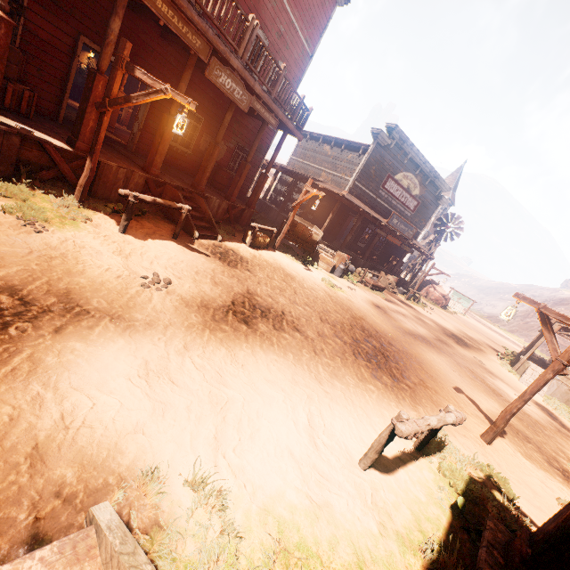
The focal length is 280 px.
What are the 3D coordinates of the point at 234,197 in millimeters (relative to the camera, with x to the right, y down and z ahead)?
(-2110, -3679, 11953)

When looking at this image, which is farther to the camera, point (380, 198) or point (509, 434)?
point (380, 198)

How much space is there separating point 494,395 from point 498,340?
82.1ft

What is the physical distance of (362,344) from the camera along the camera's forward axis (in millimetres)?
7715

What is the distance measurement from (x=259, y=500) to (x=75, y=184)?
25.0 ft

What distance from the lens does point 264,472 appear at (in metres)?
2.87

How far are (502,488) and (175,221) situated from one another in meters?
9.55

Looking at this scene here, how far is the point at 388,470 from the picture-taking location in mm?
3820

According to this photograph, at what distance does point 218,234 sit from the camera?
9406mm

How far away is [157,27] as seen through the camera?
28.7ft

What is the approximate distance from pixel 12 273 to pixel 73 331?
1.23 meters

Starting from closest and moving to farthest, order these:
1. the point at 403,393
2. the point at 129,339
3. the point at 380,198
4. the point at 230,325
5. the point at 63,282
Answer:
the point at 129,339 < the point at 63,282 < the point at 230,325 < the point at 403,393 < the point at 380,198

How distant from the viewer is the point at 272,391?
158 inches

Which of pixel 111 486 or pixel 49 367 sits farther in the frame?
pixel 49 367

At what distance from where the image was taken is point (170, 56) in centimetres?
954

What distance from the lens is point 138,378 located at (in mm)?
3057

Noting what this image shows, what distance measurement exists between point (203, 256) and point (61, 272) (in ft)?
12.0

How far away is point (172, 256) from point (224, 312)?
2.04 metres

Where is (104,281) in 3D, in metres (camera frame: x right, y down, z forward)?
(-2.73, -0.05, 4.31)

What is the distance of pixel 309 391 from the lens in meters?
4.48

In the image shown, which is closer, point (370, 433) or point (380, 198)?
point (370, 433)

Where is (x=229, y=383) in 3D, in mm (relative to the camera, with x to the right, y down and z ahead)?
(-734, 1298, 3758)

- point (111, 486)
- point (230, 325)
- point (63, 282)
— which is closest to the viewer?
point (111, 486)
